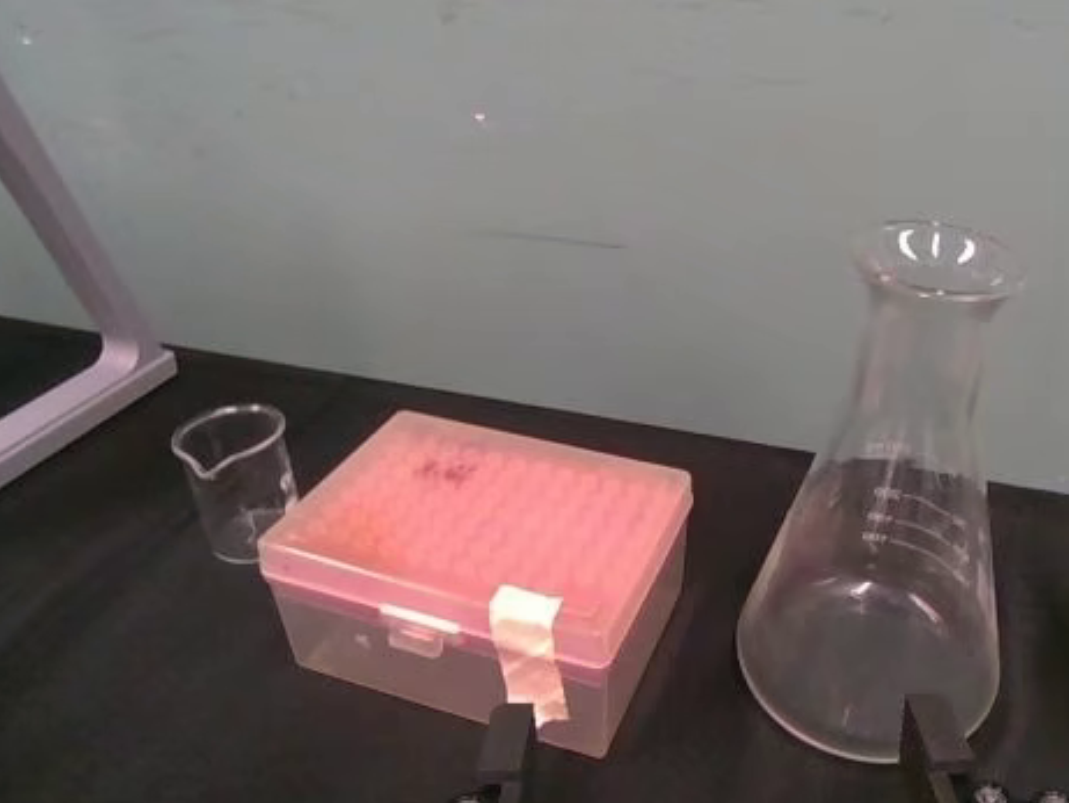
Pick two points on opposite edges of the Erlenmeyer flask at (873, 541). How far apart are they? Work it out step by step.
Real span ≈ 16.0 cm
Endpoints: (862, 761), (889, 223)
Span in pixels = √((889 − 862)² + (761 − 223)²) = 539 px
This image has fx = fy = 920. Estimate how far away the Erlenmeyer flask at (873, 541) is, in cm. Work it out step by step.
Depth = focal length × real span ÷ span in pixels = 920 × 16.0 ÷ 539 = 27.3 cm
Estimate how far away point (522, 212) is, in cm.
68.7
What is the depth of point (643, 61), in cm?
60.4
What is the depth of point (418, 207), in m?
0.71
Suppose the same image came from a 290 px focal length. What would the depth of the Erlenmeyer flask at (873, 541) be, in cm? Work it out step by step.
Depth = focal length × real span ÷ span in pixels = 290 × 16.0 ÷ 539 = 8.6 cm
